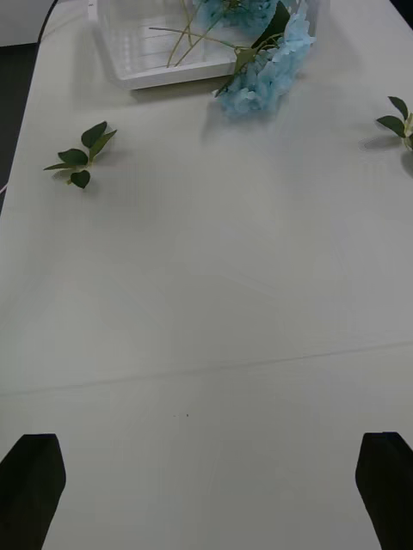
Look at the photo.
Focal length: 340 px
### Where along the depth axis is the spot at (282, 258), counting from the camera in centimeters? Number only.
41.4

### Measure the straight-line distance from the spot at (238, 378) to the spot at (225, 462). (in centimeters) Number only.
7.9

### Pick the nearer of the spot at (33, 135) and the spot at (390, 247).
spot at (390, 247)

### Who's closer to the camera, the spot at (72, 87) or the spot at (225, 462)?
spot at (225, 462)

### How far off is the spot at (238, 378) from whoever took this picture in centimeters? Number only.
35.0

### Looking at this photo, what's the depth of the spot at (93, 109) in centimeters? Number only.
58.3

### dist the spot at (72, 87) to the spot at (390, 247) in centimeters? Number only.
60.3

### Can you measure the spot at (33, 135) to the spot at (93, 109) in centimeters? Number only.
10.9

